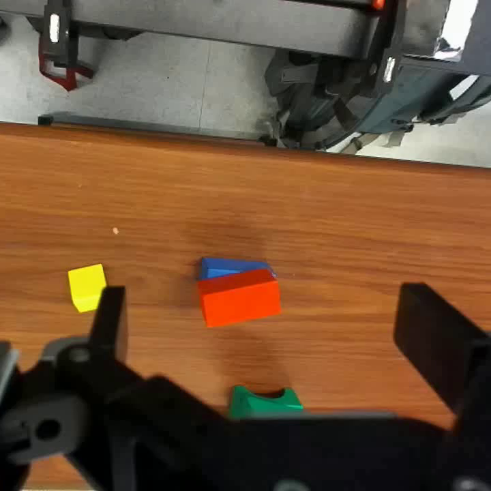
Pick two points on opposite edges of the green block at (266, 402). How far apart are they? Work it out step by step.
True size ≈ 6.7 cm
Opposite edges: (230, 402), (299, 402)
Size in pixels = 299 - 230 = 69 px
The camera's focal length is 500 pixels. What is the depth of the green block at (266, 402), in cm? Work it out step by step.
Distance from the camera = focal length · true size / size in pixels = 500 · 6.7 / 69 = 48.6 cm
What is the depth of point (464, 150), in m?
1.369
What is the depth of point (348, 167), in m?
0.434
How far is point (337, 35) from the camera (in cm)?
43.9
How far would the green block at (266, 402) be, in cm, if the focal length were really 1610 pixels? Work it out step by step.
Distance from the camera = focal length · true size / size in pixels = 1610 · 6.7 / 69 = 156.3 cm
